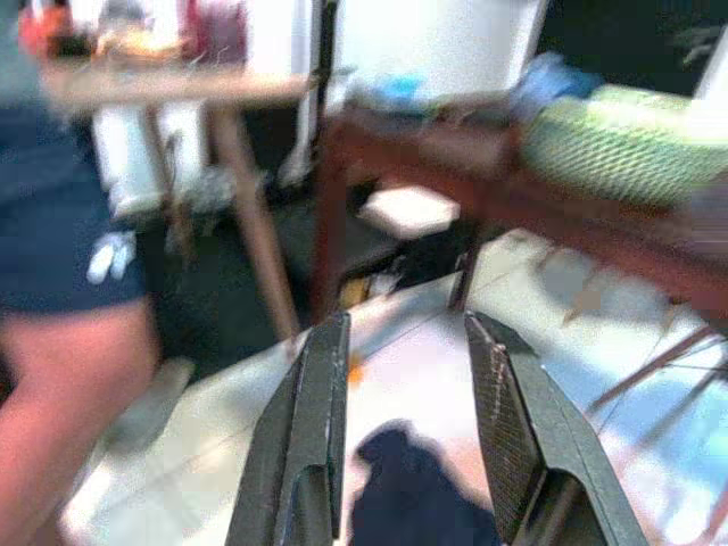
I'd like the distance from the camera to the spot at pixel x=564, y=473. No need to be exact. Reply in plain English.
Measured from the camera, the spot at pixel x=564, y=473 is 7 centimetres away.
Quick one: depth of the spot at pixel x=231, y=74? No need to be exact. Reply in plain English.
Seen from the camera, the spot at pixel x=231, y=74 lies at a depth of 83 centimetres.
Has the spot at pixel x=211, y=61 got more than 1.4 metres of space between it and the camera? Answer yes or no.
No
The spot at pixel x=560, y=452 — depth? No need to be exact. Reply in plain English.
From where the picture was taken, the spot at pixel x=560, y=452 is about 7 centimetres away.
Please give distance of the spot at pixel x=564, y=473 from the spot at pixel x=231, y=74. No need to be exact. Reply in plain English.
The Euclidean distance from the spot at pixel x=564, y=473 to the spot at pixel x=231, y=74 measures 90 centimetres.
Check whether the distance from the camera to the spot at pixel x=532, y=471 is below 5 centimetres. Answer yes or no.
No
